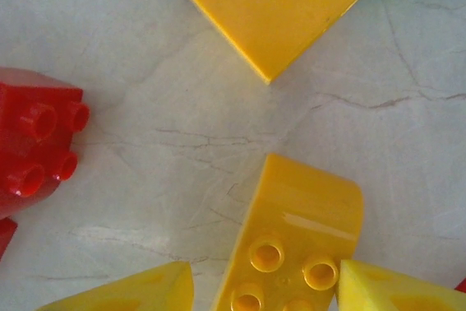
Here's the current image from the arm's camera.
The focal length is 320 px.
Q: Would a block dropped immediately to the image-left of the red lego at [43, 109] crowd the space between the red lego at [43, 109] and the yellow lego at [302, 226]?
A: No.
Q: Between the red lego at [43, 109] and the yellow lego at [302, 226], which has the smaller pixel column number, counting from the image's left edge: the yellow lego at [302, 226] or the red lego at [43, 109]?
A: The red lego.
